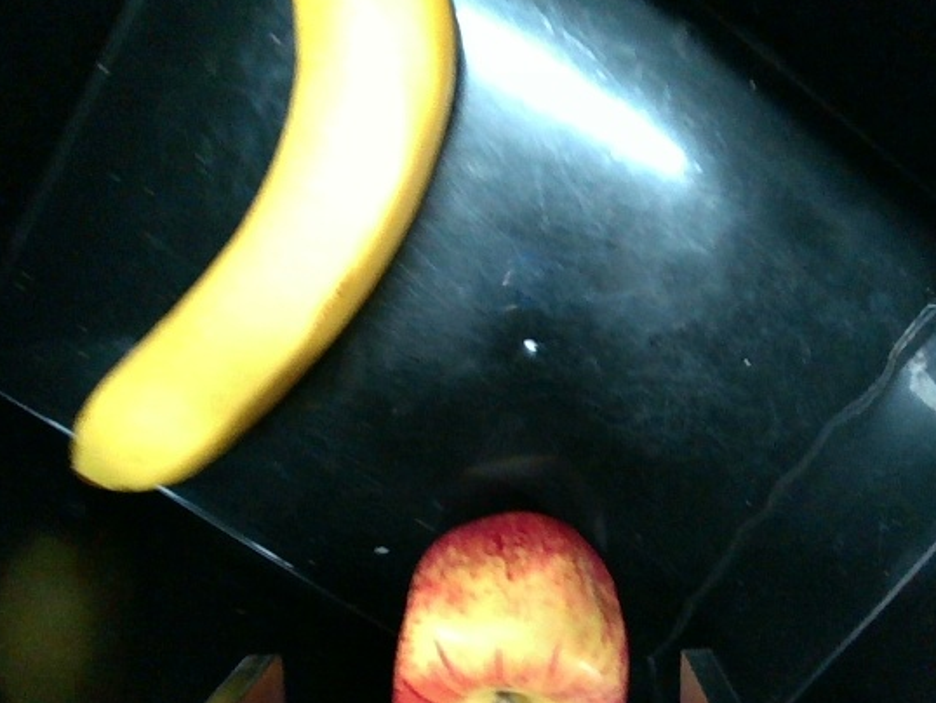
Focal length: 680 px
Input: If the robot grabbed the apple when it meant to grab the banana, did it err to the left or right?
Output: right
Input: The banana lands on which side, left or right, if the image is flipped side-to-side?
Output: right
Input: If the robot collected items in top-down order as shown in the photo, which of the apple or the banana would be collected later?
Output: the apple
